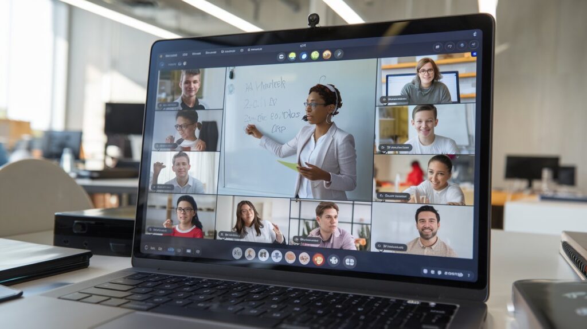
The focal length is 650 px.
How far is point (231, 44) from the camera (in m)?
0.655
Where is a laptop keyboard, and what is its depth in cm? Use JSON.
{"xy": [262, 302], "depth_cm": 52.8}
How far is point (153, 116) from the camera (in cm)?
67.2
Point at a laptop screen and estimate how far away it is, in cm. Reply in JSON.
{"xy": [319, 152], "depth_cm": 60.9}
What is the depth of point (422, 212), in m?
0.572
